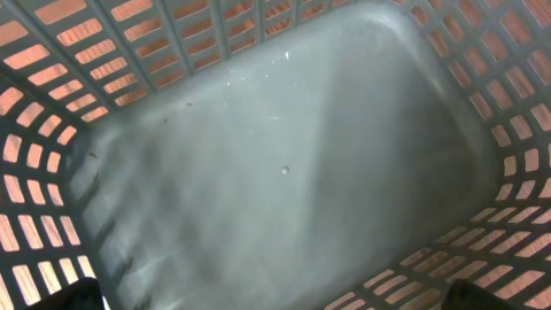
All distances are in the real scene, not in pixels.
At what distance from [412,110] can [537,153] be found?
0.105 metres

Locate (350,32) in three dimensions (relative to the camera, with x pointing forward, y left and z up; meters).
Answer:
(0.367, -0.073, 0.119)

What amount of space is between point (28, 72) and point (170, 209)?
5.82 inches

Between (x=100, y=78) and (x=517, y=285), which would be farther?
(x=100, y=78)

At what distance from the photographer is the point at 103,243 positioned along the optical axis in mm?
315

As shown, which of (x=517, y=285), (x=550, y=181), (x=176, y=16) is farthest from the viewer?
(x=550, y=181)

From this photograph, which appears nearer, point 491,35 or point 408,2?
point 491,35

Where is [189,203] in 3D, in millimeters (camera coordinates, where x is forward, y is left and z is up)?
(325, 75, -43)

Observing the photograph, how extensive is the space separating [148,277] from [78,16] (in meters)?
0.207

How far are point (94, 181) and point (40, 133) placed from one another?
58mm

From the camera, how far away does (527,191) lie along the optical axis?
0.309 m

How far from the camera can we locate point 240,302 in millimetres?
309

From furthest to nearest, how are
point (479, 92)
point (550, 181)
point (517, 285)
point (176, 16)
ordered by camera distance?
point (479, 92), point (550, 181), point (176, 16), point (517, 285)

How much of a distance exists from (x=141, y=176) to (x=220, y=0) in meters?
0.165

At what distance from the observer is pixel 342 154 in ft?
1.116

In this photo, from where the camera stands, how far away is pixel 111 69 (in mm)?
271

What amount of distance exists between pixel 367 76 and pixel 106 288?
0.299 metres

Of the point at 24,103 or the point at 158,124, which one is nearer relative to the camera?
the point at 24,103

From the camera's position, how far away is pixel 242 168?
33.4 centimetres

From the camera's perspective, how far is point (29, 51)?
0.741 ft

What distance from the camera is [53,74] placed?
25.5 centimetres

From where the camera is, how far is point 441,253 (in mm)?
299

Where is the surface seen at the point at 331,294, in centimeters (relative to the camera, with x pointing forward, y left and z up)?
(31.3, -4.7, -11.9)
